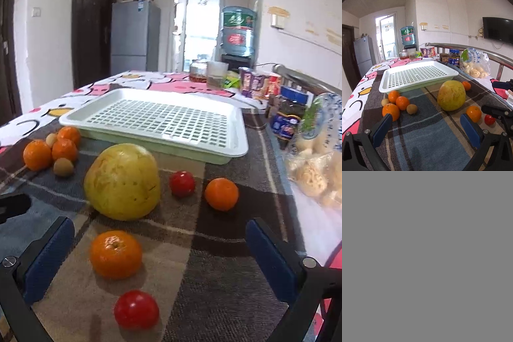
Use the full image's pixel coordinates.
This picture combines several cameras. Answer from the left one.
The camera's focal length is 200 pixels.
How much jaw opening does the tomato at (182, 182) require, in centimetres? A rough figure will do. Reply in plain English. I'd estimate 3 cm.
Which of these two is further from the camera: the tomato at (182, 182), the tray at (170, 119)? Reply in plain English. My answer is the tray.
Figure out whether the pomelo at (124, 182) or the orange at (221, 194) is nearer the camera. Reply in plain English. The pomelo sits closer.
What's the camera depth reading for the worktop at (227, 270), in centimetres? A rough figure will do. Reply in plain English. Its depth is about 15 cm.
